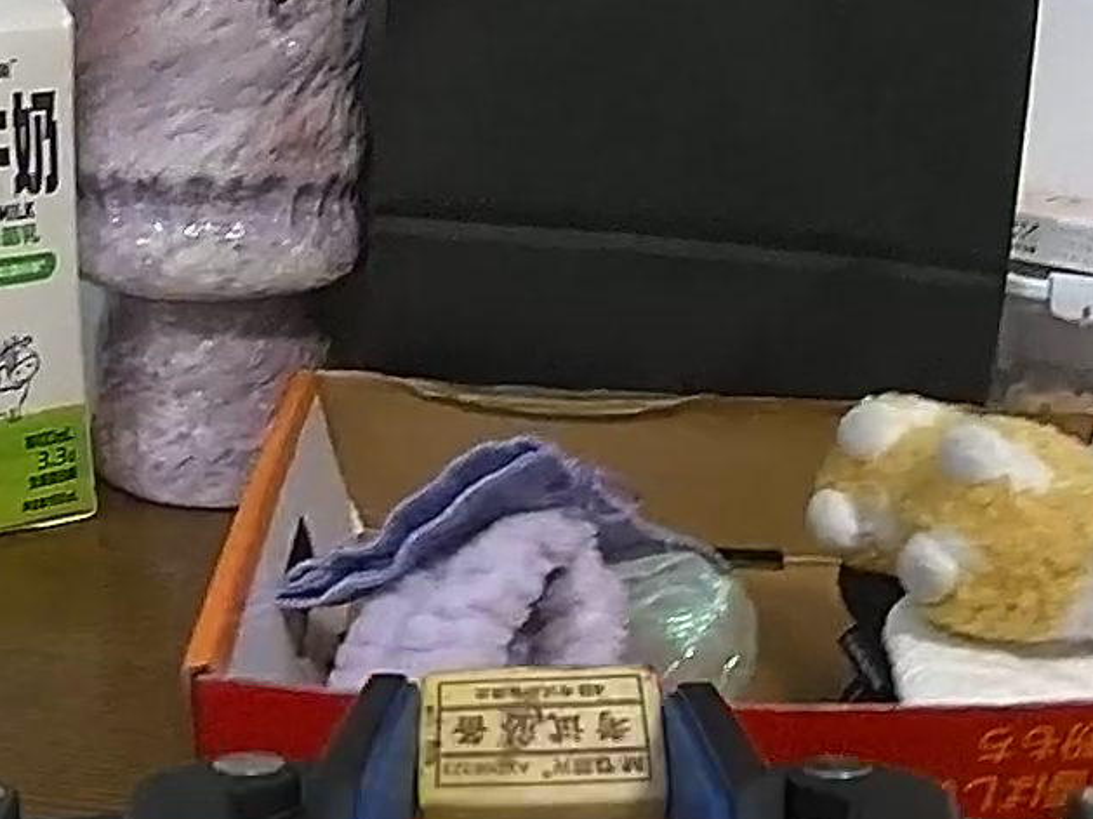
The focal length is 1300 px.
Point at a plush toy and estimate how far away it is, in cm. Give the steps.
Position in the image: (1010, 531)
Edges: (999, 642), (1080, 441)
Size in pixels = √((1080 − 999)² + (642 − 441)²) = 217 px
Real size ≈ 5.7 cm
Depth = focal length × real size ÷ size in pixels = 1300 × 5.7 ÷ 217 = 34.1 cm
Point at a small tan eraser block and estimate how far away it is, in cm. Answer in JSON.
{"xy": [518, 750], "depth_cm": 14.3}
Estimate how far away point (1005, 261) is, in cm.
49.4
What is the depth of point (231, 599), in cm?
30.8
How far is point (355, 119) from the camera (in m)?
0.511
